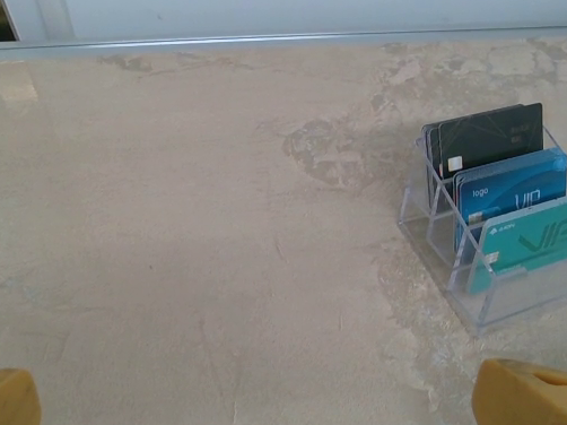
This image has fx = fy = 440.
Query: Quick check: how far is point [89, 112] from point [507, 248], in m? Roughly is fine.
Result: 0.34 meters
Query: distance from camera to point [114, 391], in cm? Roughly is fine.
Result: 24 centimeters
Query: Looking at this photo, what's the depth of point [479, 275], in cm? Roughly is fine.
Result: 29 centimeters
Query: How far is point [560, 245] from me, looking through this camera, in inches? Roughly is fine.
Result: 12 inches
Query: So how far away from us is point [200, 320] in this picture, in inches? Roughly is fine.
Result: 11 inches
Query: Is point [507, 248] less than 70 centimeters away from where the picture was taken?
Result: Yes
